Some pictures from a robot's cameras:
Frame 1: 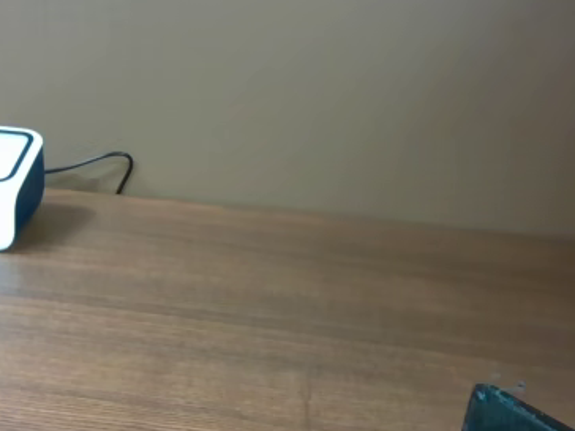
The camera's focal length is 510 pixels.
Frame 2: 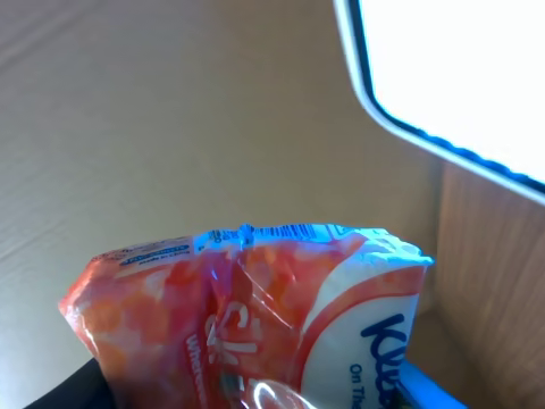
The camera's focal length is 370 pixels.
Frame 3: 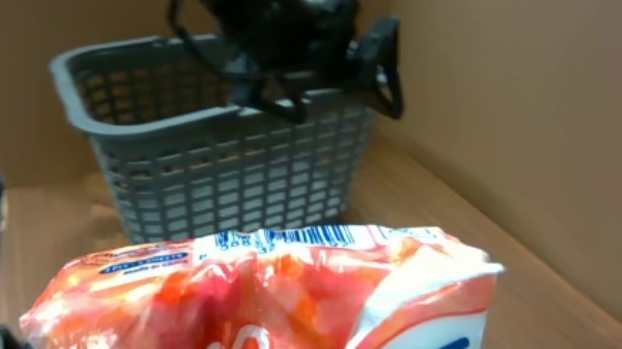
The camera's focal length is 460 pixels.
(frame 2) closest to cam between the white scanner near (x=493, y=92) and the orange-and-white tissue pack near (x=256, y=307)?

the orange-and-white tissue pack

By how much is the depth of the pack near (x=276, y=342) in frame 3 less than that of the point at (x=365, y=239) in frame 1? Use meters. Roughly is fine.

0.54 m

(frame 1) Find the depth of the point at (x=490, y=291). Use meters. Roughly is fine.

~0.54 m

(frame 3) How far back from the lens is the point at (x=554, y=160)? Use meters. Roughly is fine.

~0.72 m

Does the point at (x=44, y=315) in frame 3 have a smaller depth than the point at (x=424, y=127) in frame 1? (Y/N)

Y

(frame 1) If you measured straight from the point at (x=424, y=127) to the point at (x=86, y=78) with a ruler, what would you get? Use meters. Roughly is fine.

~0.39 m

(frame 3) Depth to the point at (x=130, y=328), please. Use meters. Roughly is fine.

~0.06 m

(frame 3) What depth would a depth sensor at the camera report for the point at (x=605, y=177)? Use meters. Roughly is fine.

~0.66 m

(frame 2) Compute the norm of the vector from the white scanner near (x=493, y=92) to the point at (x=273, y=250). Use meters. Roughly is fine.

~0.07 m

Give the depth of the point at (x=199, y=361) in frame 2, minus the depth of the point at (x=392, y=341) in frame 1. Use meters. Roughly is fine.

-0.36 m

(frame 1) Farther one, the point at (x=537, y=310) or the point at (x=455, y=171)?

the point at (x=455, y=171)

